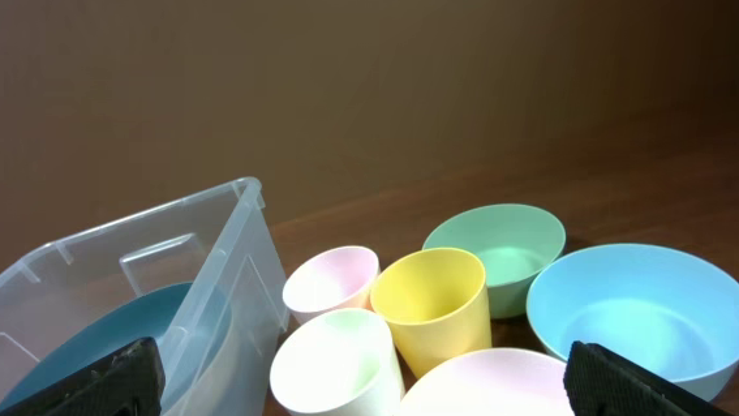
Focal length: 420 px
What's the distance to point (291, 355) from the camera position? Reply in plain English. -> Looking through the camera, point (291, 355) is about 27 cm away.
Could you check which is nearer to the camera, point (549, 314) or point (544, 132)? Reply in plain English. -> In the depth comparison of point (549, 314) and point (544, 132), the closer one is point (549, 314).
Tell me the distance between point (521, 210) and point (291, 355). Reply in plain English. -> The Euclidean distance from point (521, 210) to point (291, 355) measures 25 cm.
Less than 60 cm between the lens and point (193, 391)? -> Yes
